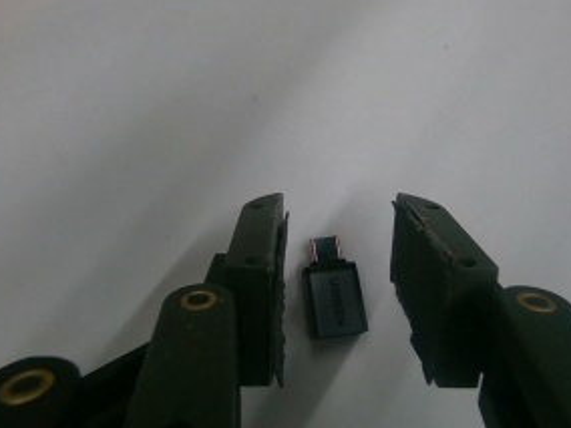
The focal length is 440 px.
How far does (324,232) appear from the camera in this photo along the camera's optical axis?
129 millimetres

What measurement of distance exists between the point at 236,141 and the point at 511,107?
0.322ft

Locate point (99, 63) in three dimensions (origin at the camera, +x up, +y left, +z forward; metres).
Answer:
(0.049, 0.060, 0.142)

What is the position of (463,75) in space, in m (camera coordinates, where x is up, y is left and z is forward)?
(0.050, -0.065, 0.154)

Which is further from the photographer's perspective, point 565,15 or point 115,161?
point 565,15

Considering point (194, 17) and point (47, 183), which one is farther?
point (194, 17)

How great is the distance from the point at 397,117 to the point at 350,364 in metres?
0.081

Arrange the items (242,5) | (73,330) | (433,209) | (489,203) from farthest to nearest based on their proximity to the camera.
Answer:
(242,5) → (489,203) → (73,330) → (433,209)

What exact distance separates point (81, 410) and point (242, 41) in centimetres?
12.7

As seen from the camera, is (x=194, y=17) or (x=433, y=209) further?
(x=194, y=17)

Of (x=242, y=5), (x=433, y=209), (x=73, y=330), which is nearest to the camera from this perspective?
(x=433, y=209)

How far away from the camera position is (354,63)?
0.498 ft

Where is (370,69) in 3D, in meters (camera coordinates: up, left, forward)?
(0.051, -0.030, 0.152)

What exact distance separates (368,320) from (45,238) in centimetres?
9.1

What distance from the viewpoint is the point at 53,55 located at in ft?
0.465

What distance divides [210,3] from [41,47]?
0.058 metres

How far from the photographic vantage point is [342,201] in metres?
0.132

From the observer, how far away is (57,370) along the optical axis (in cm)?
6.0

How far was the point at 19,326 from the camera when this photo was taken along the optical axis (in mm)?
112

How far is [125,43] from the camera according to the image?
14.6 centimetres

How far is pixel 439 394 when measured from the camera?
0.376 feet

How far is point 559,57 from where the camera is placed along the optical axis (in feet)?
0.530
